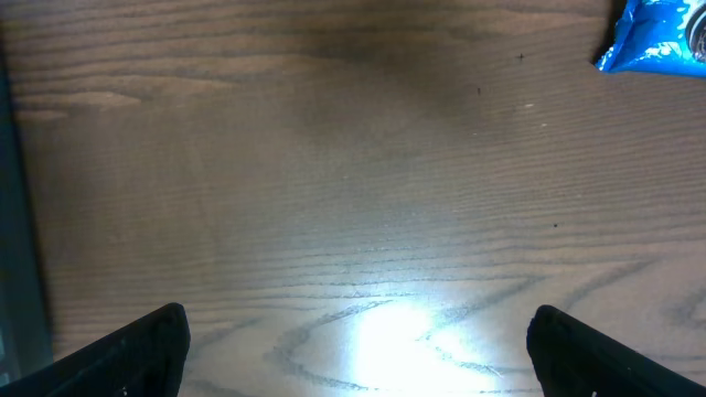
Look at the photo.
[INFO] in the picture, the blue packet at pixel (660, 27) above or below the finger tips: above
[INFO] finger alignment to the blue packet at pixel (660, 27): right 20 cm; up 7 cm
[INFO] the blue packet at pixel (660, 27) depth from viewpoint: 23 cm
